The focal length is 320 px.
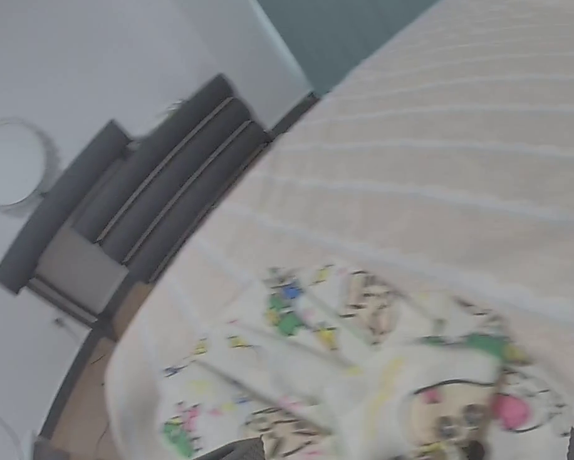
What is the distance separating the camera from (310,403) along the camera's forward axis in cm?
18.5

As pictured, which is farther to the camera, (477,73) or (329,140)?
(329,140)

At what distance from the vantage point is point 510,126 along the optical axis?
0.279 meters

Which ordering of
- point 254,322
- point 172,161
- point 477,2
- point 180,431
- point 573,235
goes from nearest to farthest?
1. point 573,235
2. point 180,431
3. point 254,322
4. point 477,2
5. point 172,161

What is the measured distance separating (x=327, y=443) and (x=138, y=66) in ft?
7.185

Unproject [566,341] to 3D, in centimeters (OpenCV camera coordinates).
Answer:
(15.1, 6.0, 12.6)

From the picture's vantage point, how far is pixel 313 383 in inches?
7.68

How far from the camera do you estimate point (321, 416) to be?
175 mm

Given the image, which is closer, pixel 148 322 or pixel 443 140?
pixel 443 140

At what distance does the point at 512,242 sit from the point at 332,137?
37.8 cm

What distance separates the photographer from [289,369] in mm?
214

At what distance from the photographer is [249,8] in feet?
6.583

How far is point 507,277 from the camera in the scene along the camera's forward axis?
0.583ft

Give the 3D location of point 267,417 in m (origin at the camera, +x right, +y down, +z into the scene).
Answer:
(-0.018, 0.112, 0.186)

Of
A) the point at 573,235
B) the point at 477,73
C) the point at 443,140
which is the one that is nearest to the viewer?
the point at 573,235

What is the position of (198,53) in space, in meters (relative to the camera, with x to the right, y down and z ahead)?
(-0.586, -1.057, 1.968)

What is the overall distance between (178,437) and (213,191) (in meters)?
1.918

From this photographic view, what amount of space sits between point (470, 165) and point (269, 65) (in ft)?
7.189

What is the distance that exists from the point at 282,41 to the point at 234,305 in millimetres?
2306

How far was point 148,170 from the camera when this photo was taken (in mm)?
1863

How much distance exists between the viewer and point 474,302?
0.183m

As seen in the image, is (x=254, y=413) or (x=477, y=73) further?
(x=477, y=73)

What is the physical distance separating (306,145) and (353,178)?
0.669ft
